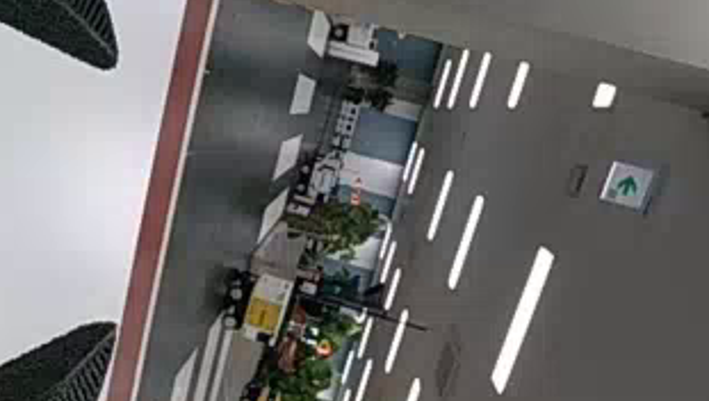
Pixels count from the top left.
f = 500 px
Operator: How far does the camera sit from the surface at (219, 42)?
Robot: Close to 10.2 ft.
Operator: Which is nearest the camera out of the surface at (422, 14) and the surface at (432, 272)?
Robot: Looks like the surface at (422, 14).
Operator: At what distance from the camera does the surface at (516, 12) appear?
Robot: I'd estimate 6.1 ft.
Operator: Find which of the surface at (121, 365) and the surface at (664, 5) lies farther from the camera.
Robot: Farther: the surface at (121, 365)
